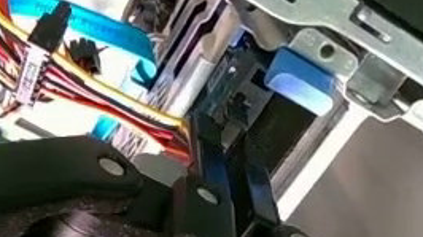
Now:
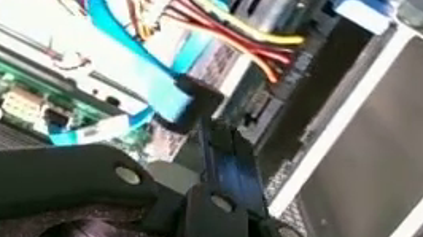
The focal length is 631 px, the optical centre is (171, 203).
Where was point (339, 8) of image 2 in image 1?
[271, 82]
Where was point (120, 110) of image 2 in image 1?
hidden
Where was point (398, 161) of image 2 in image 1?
out of view
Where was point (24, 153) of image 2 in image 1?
on the gripper
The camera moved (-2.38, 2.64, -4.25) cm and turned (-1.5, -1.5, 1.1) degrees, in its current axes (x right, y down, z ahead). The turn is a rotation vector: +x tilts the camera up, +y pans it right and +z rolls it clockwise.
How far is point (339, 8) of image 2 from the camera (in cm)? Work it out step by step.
Same point in image 1: (271, 82)
Lens distortion: small
Without the rotation = (271, 82) rotated by (1.5, 1.5, -1.1) degrees = (286, 62)
Parallax in y = 62 - 8 = 54 px
Pixels from centre = 62 - 203 = -141 px
Depth = (focal length * move down - pixels from centre * move ahead) / parallax = (631 * 2.64 - (-141) * (-4.25)) / 54 = (1665.84 - 599.25) / 54 = 1066.59 / 54 = 19.8 cm
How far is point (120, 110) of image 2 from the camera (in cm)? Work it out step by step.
Same point in image 1: hidden, so can't triangulate
Depth ≈ 36.9 cm
